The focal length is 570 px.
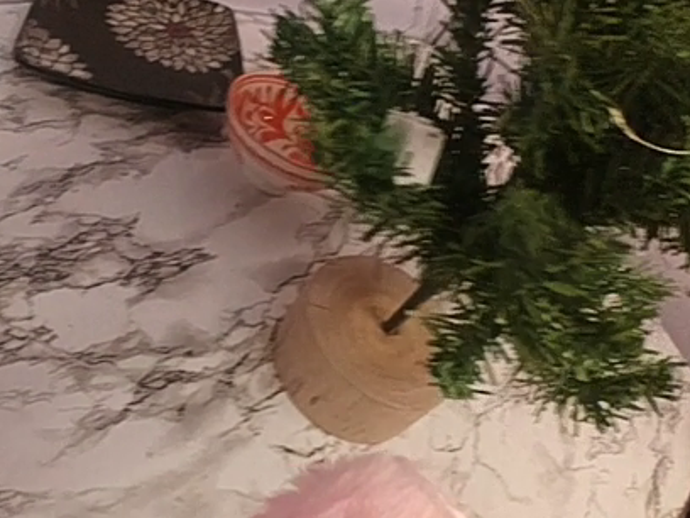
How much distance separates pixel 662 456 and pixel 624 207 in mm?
458

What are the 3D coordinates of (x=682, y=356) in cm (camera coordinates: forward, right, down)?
(71.2, 48.5, 13.0)

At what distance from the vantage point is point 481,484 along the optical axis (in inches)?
14.07

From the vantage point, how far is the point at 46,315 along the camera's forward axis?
28.2cm

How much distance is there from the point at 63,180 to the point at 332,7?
242 millimetres

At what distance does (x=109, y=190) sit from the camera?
1.175ft

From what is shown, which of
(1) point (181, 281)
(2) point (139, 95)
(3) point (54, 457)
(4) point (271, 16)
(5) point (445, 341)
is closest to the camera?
(5) point (445, 341)

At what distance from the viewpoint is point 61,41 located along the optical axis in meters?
0.413

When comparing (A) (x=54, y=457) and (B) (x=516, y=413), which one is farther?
(B) (x=516, y=413)

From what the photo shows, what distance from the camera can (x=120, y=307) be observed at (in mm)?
309

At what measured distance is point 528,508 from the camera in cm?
36.4

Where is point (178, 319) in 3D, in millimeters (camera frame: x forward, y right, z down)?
(324, -98, 34)

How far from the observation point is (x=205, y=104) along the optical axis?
441mm

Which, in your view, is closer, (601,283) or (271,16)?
(601,283)

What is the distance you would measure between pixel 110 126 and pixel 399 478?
390 mm

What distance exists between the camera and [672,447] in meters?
0.514

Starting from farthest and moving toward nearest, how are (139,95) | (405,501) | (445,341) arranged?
(139,95) → (445,341) → (405,501)

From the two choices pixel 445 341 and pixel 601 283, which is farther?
pixel 445 341

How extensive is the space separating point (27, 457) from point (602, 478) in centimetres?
43.1

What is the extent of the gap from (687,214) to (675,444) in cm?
49.1

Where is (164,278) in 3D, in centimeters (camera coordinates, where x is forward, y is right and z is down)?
(33.7, -11.0, 1.1)

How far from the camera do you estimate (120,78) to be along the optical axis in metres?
0.419

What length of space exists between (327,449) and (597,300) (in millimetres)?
200
